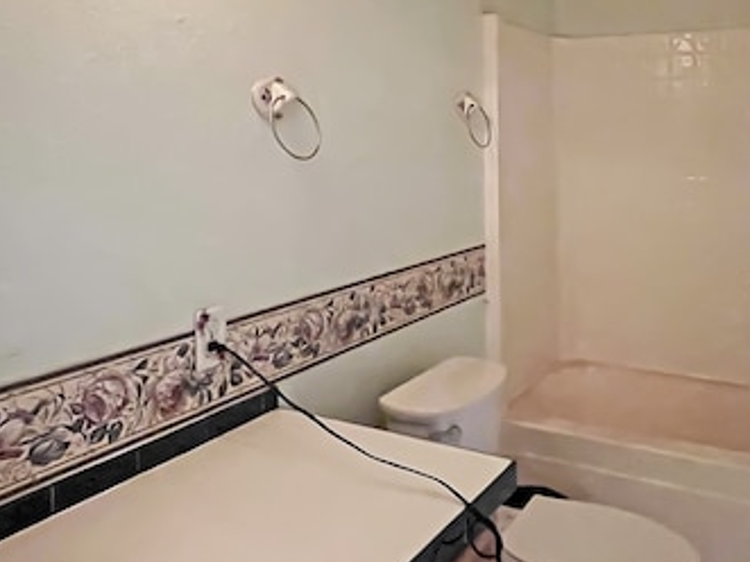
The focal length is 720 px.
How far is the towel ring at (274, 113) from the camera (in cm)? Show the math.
Edges: (265, 79), (314, 158)
Physical span ≈ 19.3 cm
Span in the image = √((314 - 265)² + (158 - 79)²) = 93 px
Distance = focal length × physical span / span in the image = 720 × 19.3 / 93 = 149.4 cm
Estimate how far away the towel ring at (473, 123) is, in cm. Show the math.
Edges: (466, 91), (487, 148)
Physical span ≈ 19.3 cm
Span in the image = √((487 - 466)² + (148 - 91)²) = 61 px
Distance = focal length × physical span / span in the image = 720 × 19.3 / 61 = 227.8 cm
